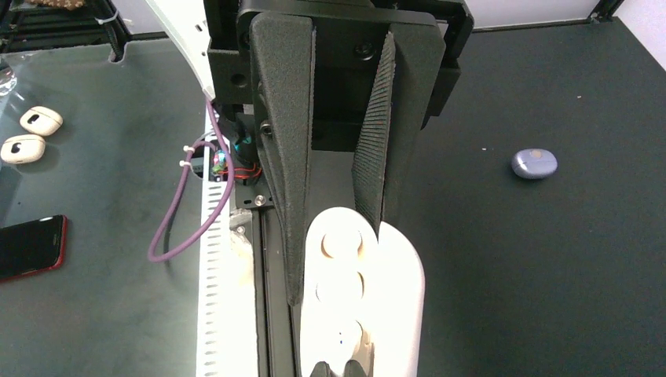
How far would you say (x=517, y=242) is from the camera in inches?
18.15

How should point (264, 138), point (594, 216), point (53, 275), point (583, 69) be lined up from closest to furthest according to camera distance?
point (264, 138), point (53, 275), point (594, 216), point (583, 69)

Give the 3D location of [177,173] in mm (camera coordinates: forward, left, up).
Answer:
(505, 225, 23)

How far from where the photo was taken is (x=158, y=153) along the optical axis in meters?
0.521

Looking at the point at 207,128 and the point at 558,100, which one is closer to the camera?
the point at 207,128

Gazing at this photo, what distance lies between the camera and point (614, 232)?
469mm

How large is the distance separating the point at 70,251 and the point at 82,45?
426 millimetres

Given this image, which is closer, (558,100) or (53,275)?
(53,275)

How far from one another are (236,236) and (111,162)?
0.238m

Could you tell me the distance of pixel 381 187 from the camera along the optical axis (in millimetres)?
114

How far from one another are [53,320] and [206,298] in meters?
0.181

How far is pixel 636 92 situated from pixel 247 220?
0.707 m

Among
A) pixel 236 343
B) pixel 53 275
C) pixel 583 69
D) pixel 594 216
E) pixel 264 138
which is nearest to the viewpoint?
pixel 264 138

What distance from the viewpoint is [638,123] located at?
0.563 metres

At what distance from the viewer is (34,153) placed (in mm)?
502

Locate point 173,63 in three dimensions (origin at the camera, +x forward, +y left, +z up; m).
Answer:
(0.616, 0.285, 0.231)

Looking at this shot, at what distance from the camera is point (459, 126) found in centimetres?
55.7

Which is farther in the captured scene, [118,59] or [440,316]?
[118,59]

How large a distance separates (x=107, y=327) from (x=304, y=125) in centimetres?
42.8

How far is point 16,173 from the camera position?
502 mm

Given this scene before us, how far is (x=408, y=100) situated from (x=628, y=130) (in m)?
0.647

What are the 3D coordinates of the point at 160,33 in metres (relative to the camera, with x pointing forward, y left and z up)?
(0.651, 0.325, 0.302)

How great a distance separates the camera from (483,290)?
43.0 cm
